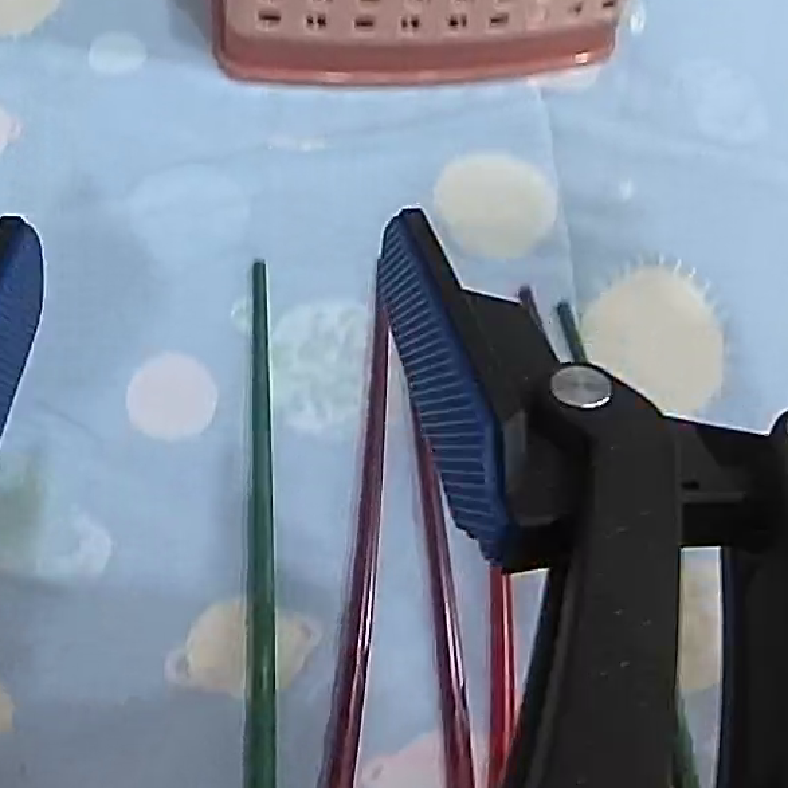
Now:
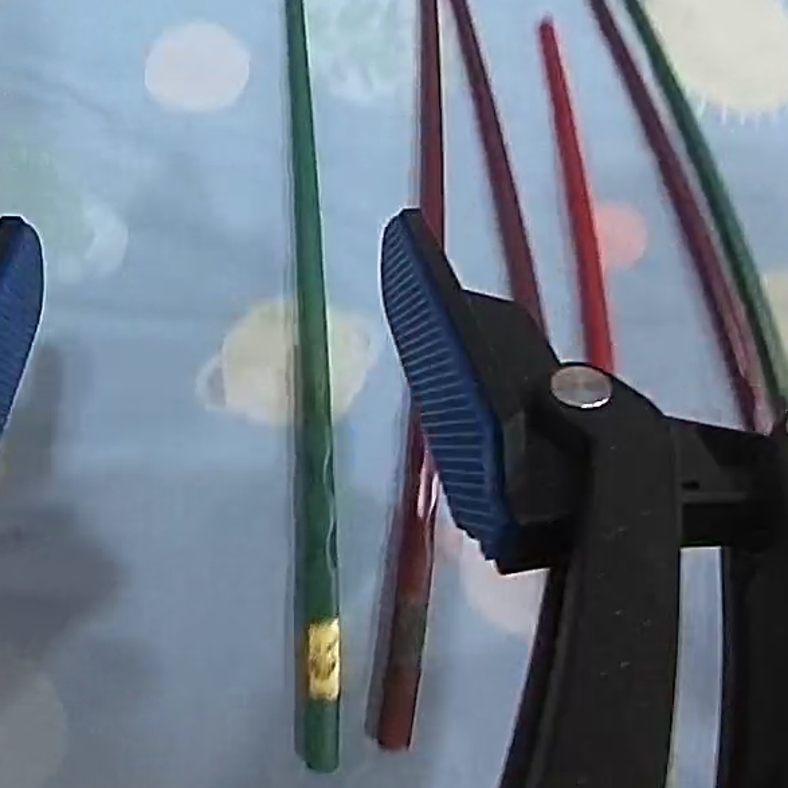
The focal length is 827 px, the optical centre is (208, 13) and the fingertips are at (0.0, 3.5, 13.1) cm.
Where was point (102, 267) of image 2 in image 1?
[90, 568]
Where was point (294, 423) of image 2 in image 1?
[245, 698]
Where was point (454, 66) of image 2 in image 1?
[399, 396]
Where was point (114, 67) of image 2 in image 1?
[99, 394]
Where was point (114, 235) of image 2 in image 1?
[100, 542]
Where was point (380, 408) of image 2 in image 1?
[317, 679]
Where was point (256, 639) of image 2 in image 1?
out of view
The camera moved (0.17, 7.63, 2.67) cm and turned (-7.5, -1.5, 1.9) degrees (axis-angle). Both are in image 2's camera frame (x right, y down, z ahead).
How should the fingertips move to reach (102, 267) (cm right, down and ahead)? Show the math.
Same point in image 1: (90, 568)
Lens distortion: too large to triangulate
Estimated depth ≈ 20.1 cm
Right of the camera ≈ -2.7 cm
Down from the camera ≈ 6.4 cm
From the fingertips = (right, down, depth) - fingertips = (-2.7, 6.4, 20.1) - (0.0, 3.5, 13.1) = (-2.7, 2.9, 7.0) cm
Between the fingers? no
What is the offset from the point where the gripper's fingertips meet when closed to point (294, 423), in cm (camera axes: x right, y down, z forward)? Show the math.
Same point in image 1: (245, 698)
Lens distortion: too large to triangulate
Estimated depth ≈ 17.6 cm
Right of the camera ≈ 2.0 cm
Down from the camera ≈ 9.6 cm
From the fingertips = (right, down, depth) - fingertips = (2.0, 9.6, 17.6) - (0.0, 3.5, 13.1) = (2.0, 6.1, 4.5) cm
Between the fingers? no
